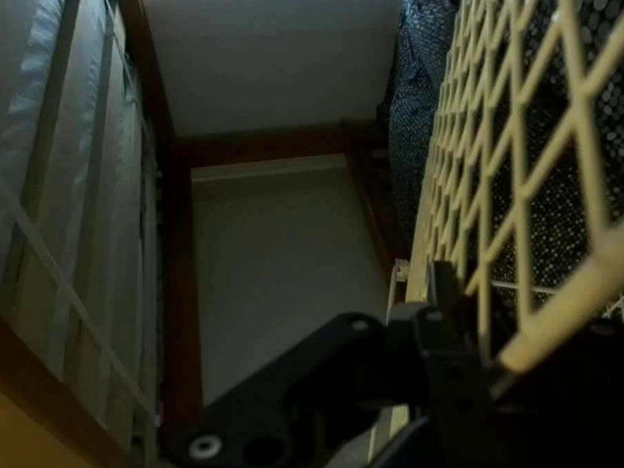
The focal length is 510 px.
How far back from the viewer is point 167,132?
144.5 cm

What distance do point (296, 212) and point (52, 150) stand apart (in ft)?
3.017

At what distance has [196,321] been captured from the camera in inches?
47.44

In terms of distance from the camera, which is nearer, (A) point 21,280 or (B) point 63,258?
(A) point 21,280

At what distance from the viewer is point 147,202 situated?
3.902 ft

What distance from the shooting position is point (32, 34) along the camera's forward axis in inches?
24.81

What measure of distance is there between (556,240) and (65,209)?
0.611 meters

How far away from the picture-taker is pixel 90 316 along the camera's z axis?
2.219 ft

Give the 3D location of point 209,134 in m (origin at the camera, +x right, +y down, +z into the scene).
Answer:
(-0.299, -0.292, 1.521)

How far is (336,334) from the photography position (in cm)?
11.5

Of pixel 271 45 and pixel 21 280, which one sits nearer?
pixel 21 280

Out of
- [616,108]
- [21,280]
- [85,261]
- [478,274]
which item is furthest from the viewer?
[85,261]

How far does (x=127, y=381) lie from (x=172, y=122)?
2.799 ft

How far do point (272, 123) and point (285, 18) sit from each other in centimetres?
32.7

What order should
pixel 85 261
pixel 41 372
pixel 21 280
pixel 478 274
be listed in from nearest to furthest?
pixel 478 274, pixel 41 372, pixel 21 280, pixel 85 261

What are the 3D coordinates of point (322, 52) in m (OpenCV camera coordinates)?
(0.030, -0.500, 1.394)

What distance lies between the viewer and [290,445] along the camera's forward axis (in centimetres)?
8.6

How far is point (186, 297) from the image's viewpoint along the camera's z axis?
1.238 metres

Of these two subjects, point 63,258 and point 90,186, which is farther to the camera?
point 90,186

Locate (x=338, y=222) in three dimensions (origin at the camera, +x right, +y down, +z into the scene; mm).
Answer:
(81, -35, 1498)

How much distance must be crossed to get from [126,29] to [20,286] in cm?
85.6

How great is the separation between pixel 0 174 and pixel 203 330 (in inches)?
31.56

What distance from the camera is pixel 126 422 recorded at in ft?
2.560
